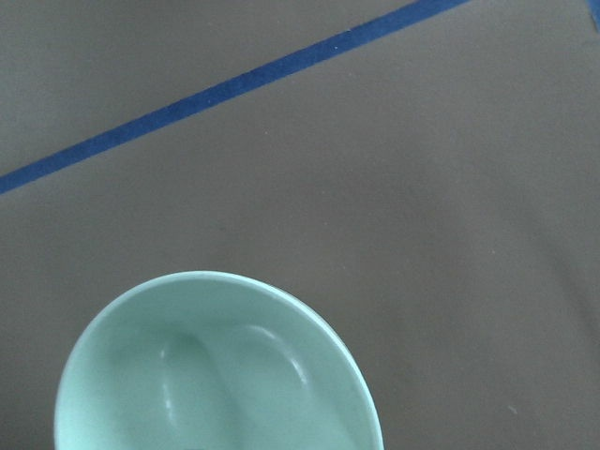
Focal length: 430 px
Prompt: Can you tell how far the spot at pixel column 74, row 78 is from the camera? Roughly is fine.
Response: 0.25 metres.

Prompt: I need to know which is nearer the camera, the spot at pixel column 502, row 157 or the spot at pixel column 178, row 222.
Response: The spot at pixel column 502, row 157.

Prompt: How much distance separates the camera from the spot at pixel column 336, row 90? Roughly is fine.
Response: 0.21 metres.

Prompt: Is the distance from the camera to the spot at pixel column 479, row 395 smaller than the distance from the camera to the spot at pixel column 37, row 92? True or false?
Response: True.

